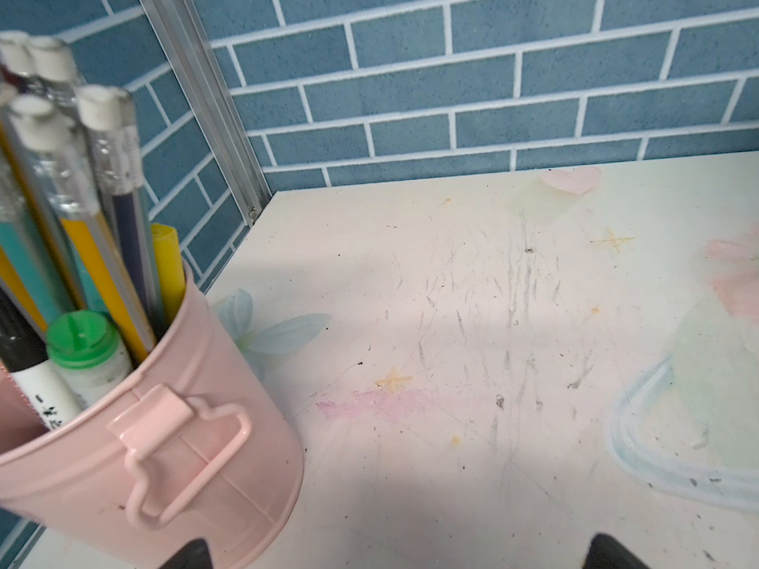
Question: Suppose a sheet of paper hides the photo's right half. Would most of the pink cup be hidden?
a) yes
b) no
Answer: b)

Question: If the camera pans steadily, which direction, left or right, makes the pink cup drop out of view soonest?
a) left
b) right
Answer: b)

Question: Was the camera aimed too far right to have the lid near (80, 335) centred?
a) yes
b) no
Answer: a)

